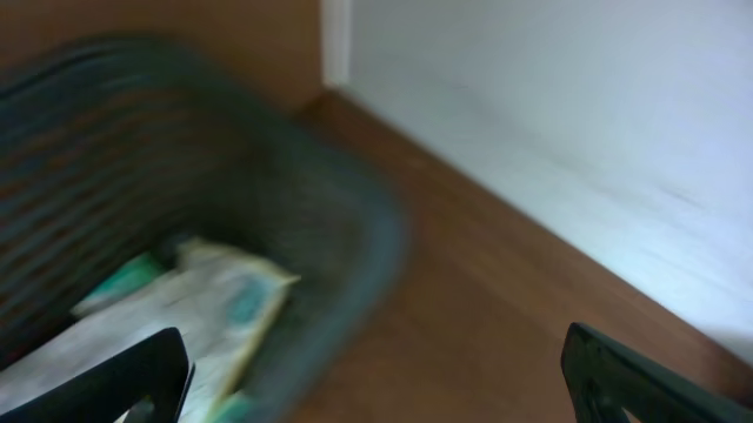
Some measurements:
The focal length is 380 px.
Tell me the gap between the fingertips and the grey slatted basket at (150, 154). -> 0.388 m
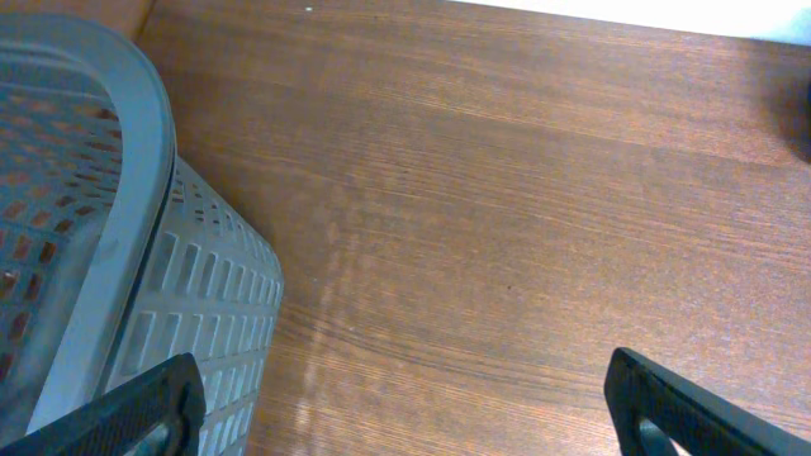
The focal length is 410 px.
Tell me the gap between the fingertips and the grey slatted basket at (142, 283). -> 0.116 m
